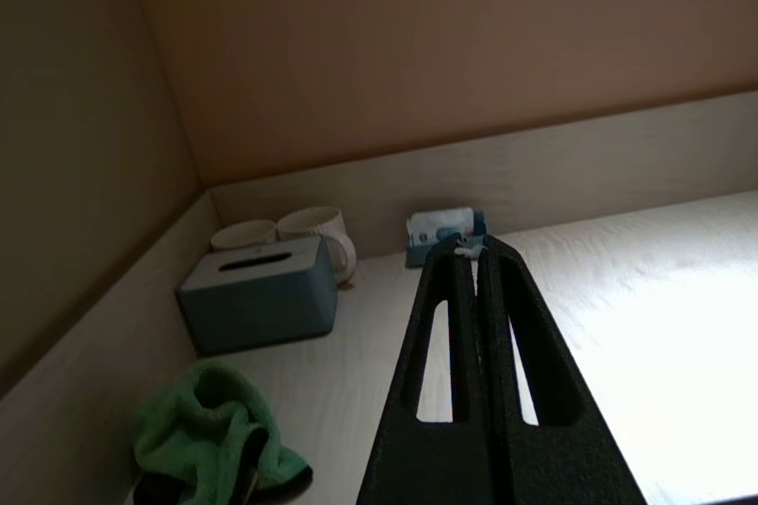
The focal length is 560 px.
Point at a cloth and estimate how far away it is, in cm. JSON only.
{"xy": [207, 440], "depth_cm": 45.4}
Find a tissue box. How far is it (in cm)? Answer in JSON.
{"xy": [259, 295], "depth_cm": 62.9}
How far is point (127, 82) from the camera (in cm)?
62.2
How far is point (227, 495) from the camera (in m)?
0.426
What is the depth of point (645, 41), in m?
0.758
